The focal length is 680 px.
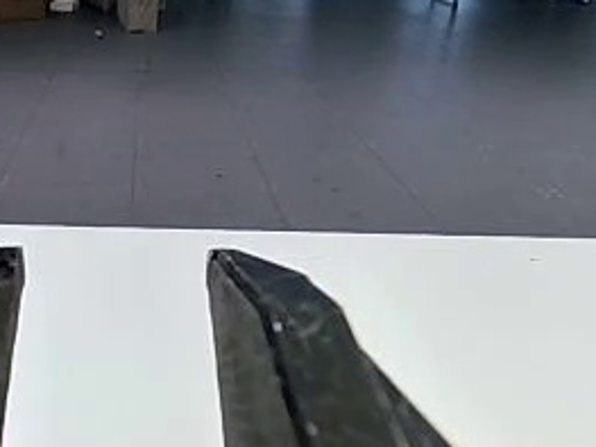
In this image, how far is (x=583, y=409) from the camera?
1.157ft

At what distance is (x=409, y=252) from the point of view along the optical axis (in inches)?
18.55

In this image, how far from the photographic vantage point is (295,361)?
6.6 centimetres

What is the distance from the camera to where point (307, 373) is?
2.57 inches

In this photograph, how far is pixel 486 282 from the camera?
44.9 cm

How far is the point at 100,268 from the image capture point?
0.40 meters

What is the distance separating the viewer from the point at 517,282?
17.89 inches

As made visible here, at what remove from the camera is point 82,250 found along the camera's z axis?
41.9 centimetres

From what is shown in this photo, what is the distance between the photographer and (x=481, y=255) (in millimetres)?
480
